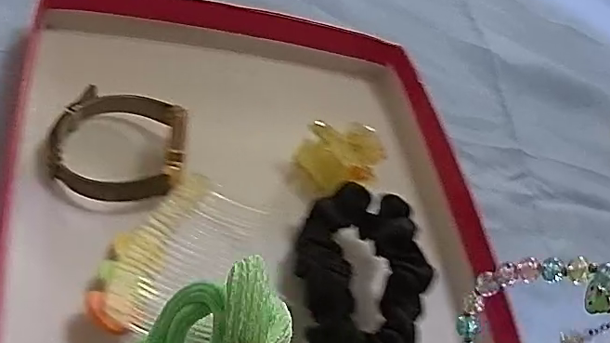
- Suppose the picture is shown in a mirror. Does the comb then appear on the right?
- yes
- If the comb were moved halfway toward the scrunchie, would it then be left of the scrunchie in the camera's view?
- yes
